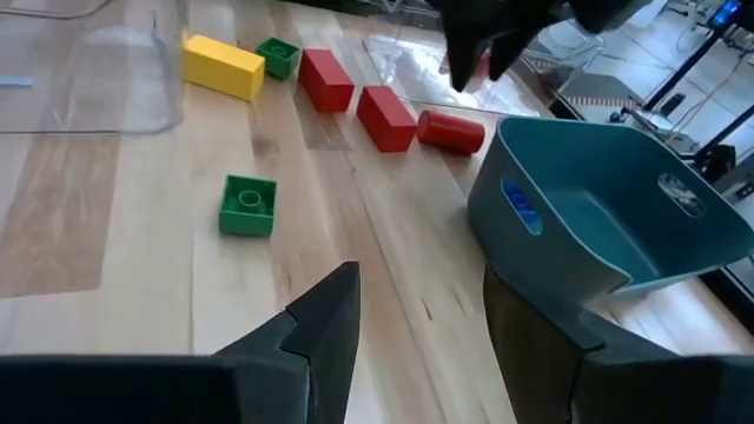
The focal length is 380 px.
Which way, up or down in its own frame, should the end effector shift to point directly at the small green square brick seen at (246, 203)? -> down
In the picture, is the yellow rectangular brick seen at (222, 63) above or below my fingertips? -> Above.
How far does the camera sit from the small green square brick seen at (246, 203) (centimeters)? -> 24.8
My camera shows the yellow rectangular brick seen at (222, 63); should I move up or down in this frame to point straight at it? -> up
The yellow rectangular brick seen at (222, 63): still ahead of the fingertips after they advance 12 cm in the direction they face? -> Yes.
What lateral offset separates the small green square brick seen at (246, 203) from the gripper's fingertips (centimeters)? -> left by 9.9
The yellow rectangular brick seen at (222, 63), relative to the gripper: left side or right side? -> left
